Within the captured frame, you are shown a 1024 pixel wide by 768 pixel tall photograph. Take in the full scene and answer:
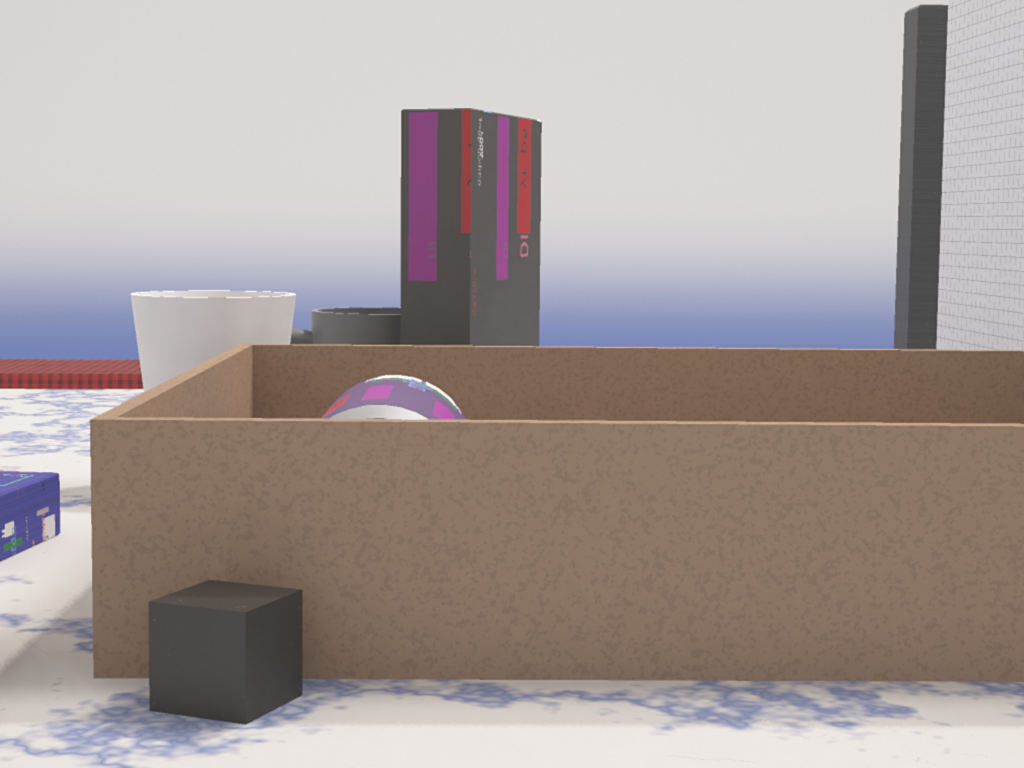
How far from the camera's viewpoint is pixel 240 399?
2.378 ft

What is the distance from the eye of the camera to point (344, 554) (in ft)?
1.556

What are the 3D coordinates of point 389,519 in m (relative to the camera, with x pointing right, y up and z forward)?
(-0.035, -0.039, 0.473)

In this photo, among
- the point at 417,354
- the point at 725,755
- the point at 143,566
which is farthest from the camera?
the point at 417,354

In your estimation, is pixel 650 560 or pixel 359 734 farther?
pixel 650 560

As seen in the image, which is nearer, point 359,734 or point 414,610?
point 359,734

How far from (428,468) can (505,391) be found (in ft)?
0.968

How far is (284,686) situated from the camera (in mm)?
451

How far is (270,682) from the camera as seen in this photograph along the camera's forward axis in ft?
1.457

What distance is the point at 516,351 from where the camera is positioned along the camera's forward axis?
0.764m

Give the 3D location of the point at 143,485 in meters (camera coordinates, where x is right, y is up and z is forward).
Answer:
(-0.105, -0.029, 0.471)

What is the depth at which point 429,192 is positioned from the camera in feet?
2.632

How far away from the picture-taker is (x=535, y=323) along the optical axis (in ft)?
2.896

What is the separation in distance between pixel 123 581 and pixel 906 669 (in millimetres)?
228

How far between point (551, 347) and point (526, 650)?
0.990ft

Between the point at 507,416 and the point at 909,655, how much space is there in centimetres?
31.6

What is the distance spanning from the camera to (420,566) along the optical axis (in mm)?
475

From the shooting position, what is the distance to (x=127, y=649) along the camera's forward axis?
0.476 meters

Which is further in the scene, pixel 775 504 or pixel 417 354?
pixel 417 354

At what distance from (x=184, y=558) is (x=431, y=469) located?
0.075 metres

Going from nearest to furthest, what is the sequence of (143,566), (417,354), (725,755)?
(725,755) < (143,566) < (417,354)

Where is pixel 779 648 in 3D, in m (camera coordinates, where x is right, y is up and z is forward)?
(0.078, -0.077, 0.479)

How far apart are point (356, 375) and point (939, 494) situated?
349 millimetres
